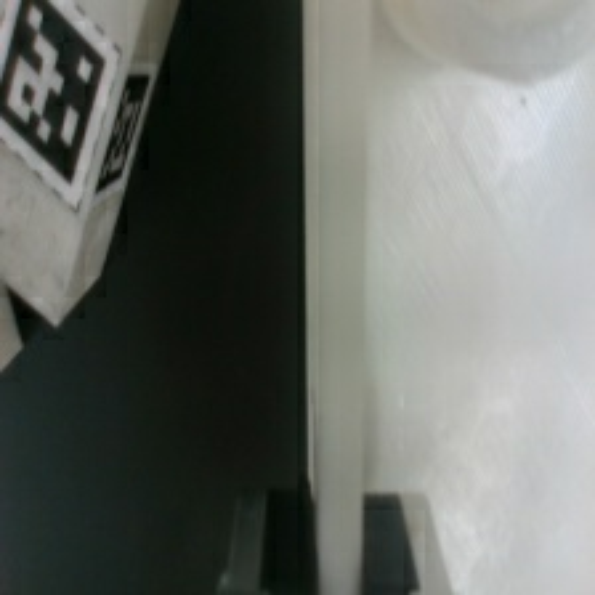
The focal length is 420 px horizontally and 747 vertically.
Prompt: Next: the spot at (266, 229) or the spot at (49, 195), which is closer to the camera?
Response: The spot at (49, 195), it seems.

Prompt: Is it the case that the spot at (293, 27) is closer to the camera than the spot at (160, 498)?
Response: yes

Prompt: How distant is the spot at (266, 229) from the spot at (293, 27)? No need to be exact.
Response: Roughly 4 centimetres.

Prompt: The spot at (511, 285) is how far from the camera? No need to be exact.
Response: About 13 centimetres from the camera.

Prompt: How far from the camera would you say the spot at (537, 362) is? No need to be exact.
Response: Its depth is about 14 centimetres.

